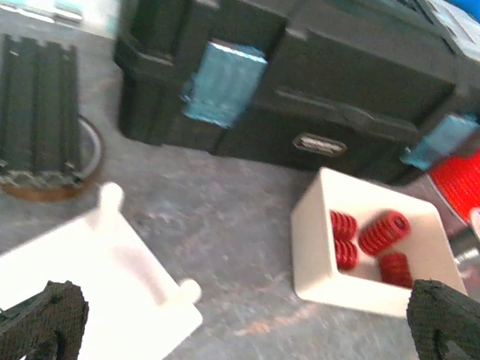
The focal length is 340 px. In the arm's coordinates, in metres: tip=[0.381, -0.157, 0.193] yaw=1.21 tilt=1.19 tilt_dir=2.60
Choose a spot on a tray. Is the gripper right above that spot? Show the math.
Tray: at (314, 245)
Spot straight below the gripper: below the image
Error right in the image ≈ 0.117 m
Error up in the image ≈ 0.129 m
Image right, in the arm's axes = (cos(yaw), sin(yaw)) = (cos(1.21), sin(1.21)) = (0.353, 0.936)
Image up, in the arm's axes = (-sin(yaw), cos(yaw)) = (-0.936, 0.353)
Move = error right × image right + error up × image up = 0.117 × (0.353, 0.936) + 0.129 × (-0.936, 0.353) = (-0.079, 0.155) m
Target = tip + move = (0.381, -0.157) + (-0.079, 0.155) = (0.302, -0.002) m
Distance to move = √((-0.079)² + 0.155²) = 0.174 m
Lined up (within 0.02 m)? 0.174 ≥ 0.02, so no
